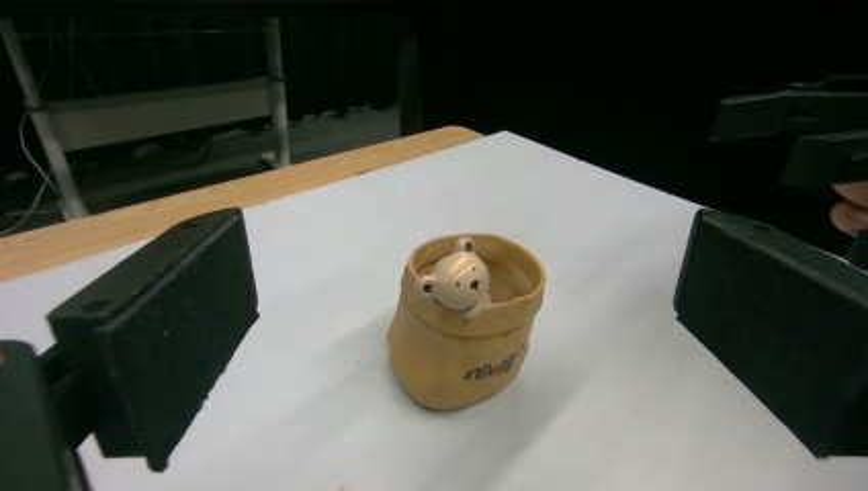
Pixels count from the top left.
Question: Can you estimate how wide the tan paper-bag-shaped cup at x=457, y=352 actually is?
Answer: ~7.4 centimetres.

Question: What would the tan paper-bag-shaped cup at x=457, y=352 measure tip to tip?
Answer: ~10.5 centimetres.

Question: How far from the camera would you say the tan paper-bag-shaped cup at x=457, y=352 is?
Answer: ~23.0 centimetres.

